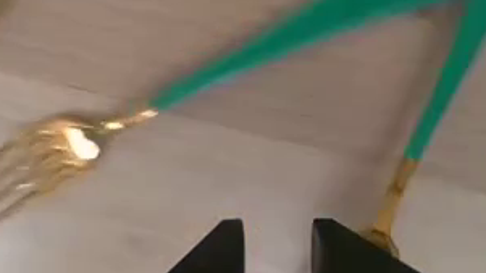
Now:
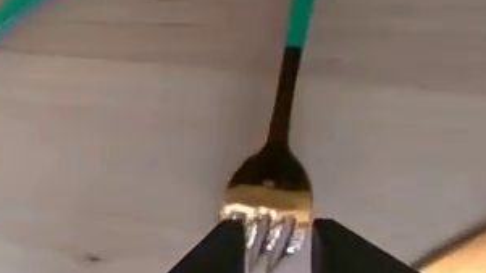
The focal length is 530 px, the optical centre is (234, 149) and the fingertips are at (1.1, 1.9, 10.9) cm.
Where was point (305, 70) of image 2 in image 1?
[418, 172]
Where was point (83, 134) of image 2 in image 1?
[218, 185]
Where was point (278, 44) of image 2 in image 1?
[399, 147]
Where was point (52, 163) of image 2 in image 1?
[186, 200]
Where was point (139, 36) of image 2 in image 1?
[283, 122]
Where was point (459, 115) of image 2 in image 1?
out of view
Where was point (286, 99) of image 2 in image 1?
[397, 191]
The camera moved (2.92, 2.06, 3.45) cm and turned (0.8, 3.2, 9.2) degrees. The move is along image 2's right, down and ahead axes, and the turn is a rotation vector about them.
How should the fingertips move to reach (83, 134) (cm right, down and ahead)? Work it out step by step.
Same point in image 1: (218, 185)
Lens distortion: small
With the camera's turn undone = (218, 185) rotated by (-0.8, -3.2, -9.2) degrees = (195, 197)
Parallax in x = 195 − 83 = 112 px
Pixels from centre = 195 − 234 = -39 px
Depth = (focal length × move right − pixels from centre × move ahead) / parallax = (530 × 2.92 − (-39) × 3.45) / 112 = (1547.6 − (-134.55)) / 112 = 1682.15 / 112 = 15.0 cm
Right of the camera = (x − centre x) × depth / focal length = (83 − 234) × 15.0 / 530 = -4.3 cm
Down from the camera = (y − centre y) × depth / focal length = (134 − 149) × 15.0 / 530 = -0.4 cm
Offset = (right, down, depth) − fingertips = (-4.3, -0.4, 15.0) − (1.1, 1.9, 10.9) = (-5.4, -2.3, 4.1) cm
Would closing now pinch that exact spot? no
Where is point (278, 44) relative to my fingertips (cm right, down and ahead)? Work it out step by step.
Same point in image 1: (399, 147)
Lens distortion: small
With the camera's turn undone = (399, 147) rotated by (-0.8, -3.2, -9.2) degrees = (365, 131)
Parallax in x = 365 − 278 = 87 px
Pixels from centre = 365 − 234 = 131 px
Depth = (focal length × move right − pixels from centre × move ahead) / parallax = (530 × 2.92 − 131 × 3.45) / 87 = (1547.6 − 451.95) / 87 = 1095.65 / 87 = 12.6 cm
Right of the camera = (x − centre x) × depth / focal length = (278 − 234) × 12.6 / 530 = 1.0 cm
Down from the camera = (y − centre y) × depth / focal length = (44 − 149) × 12.6 / 530 = -2.5 cm
Offset = (right, down, depth) − fingertips = (1.0, -2.5, 12.6) − (1.1, 1.9, 10.9) = (-0.1, -4.4, 1.7) cm
Would closing now pinch that exact spot? no
